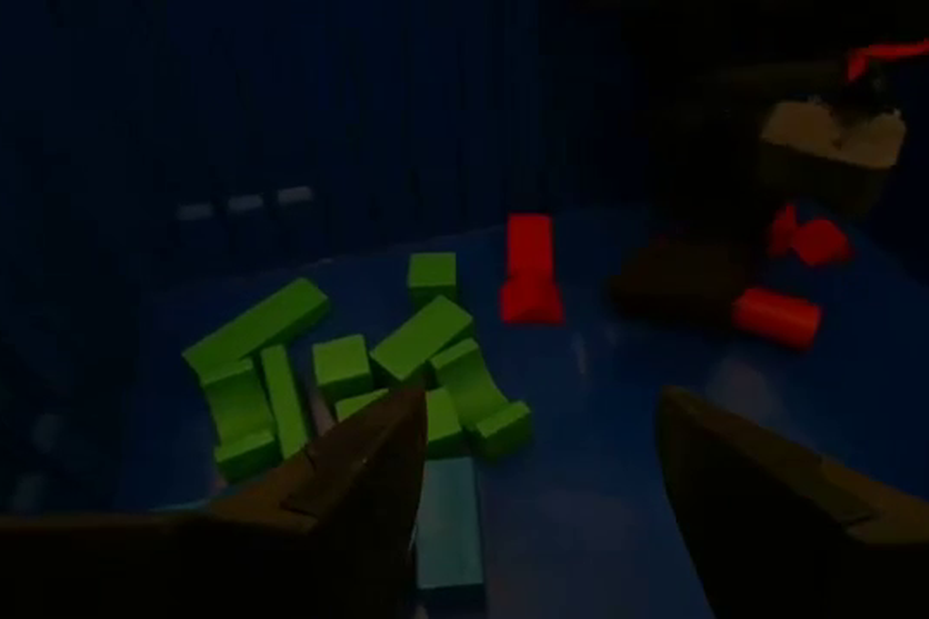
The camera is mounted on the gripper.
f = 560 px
Query: Panning which way, right or left, would be sensible if you want the red block at (821,243) centred in the shot?
Result: Right
Query: Which side of the blue block at (446,535) is the red block at (821,243) on, right or left?
Result: Right
Query: If you crop this photo a little at a time from the top edge, which of the blue block at (446,535) or the red block at (821,243) gets cut off first?
Result: The red block
